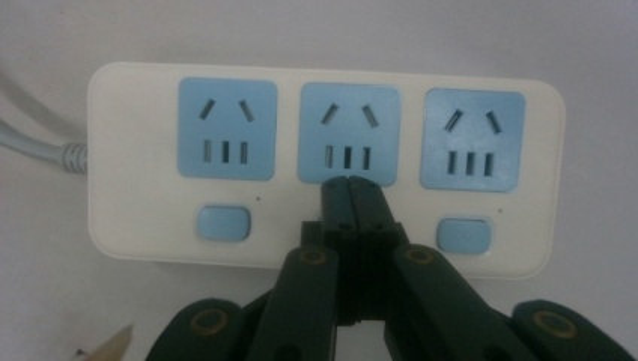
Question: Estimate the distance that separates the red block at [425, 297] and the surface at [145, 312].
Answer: I don't see any red block in this image.

